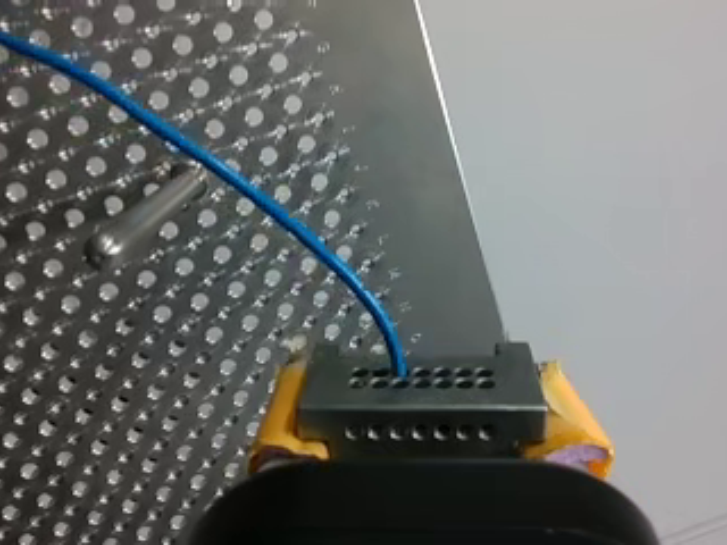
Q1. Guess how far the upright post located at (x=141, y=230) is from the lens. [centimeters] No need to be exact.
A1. Maybe 23 centimeters.

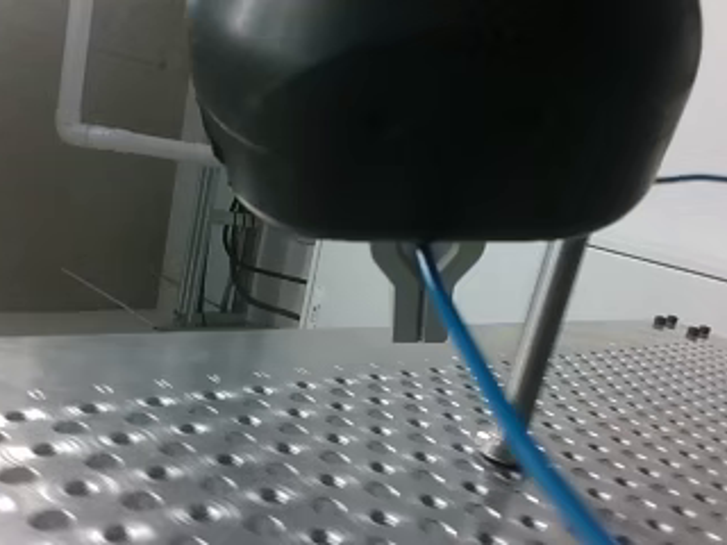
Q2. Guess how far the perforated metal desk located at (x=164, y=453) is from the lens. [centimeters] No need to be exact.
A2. Maybe 18 centimeters.

